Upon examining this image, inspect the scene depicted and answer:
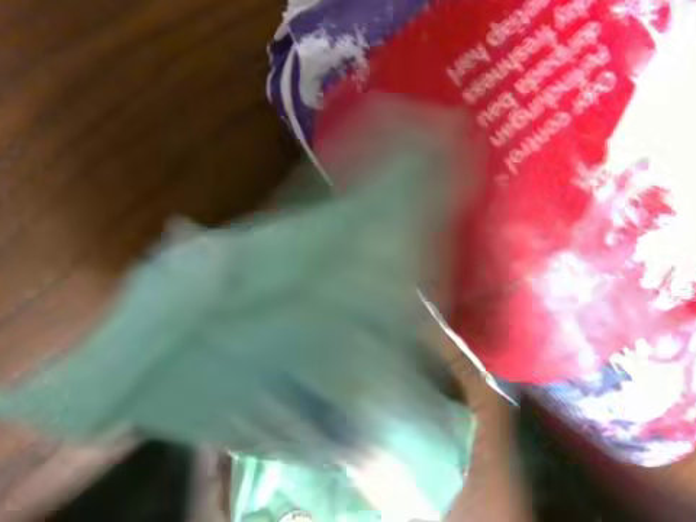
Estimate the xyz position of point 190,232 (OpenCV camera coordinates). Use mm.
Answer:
(-39, -7, 115)

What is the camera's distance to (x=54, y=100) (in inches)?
3.94

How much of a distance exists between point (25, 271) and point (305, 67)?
82mm

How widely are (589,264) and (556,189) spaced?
0.02 meters

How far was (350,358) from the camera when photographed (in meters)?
0.10

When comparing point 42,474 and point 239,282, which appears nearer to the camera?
point 239,282

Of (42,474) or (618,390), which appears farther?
(42,474)

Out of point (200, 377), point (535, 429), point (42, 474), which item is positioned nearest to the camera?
point (535, 429)

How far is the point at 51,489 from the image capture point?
121 millimetres

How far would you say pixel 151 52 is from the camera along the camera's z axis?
0.10 meters

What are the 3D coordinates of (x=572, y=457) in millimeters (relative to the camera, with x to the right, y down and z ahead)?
(31, 27, 64)

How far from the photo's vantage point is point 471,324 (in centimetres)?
9.2

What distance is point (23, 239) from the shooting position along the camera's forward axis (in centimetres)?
10.5

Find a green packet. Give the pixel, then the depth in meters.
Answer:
(274, 334), 0.092 meters

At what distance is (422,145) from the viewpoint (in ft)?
0.24

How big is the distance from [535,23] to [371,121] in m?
0.03

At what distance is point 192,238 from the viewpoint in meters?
0.12

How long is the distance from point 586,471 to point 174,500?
0.177 ft
